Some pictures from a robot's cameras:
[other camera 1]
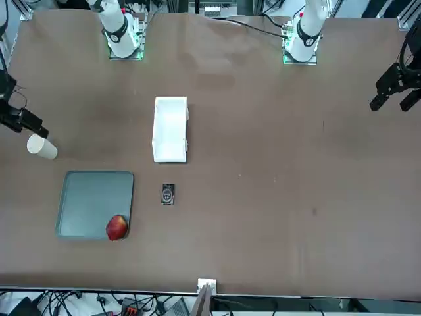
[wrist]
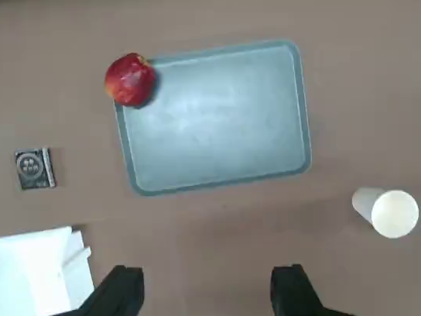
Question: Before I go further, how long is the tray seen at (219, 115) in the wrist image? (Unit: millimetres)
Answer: 356

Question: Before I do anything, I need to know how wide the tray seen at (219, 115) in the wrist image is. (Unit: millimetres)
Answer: 252

